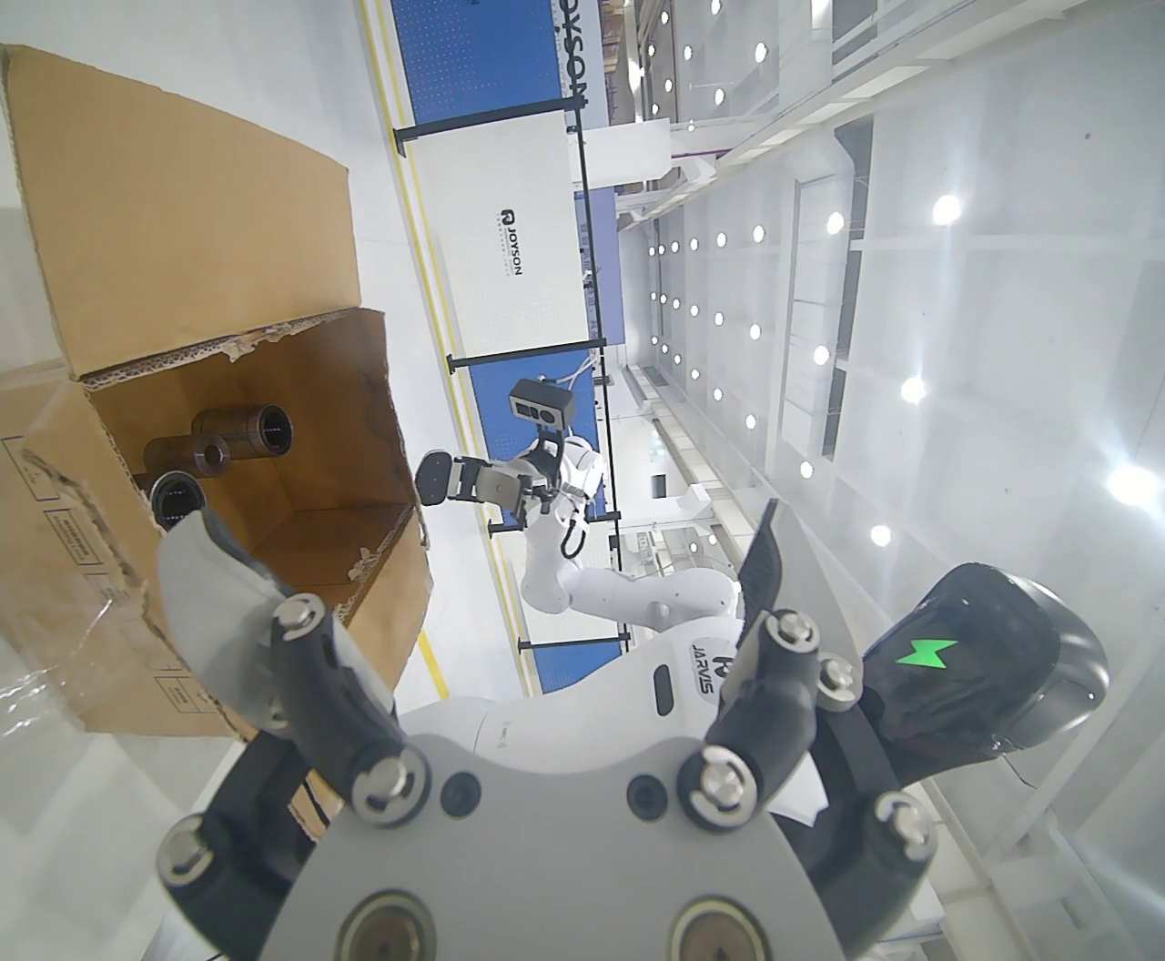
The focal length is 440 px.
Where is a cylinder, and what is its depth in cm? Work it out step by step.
Pixel: (260, 429)
Opposite edges: (240, 407), (244, 458)
Apparent size = √((244 - 240)² + (458 - 407)²) = 51 px
True size ≈ 4.8 cm
Distance = focal length · true size / apparent size = 440 · 4.8 / 51 = 41.4 cm
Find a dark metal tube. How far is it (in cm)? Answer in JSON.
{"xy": [176, 495], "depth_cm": 30.6}
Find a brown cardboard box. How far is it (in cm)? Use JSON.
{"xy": [196, 251], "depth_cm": 21.7}
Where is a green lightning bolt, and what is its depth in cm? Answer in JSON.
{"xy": [924, 655], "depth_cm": 44.8}
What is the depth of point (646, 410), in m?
8.268
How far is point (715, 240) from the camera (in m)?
7.325
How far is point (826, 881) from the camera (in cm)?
6.1
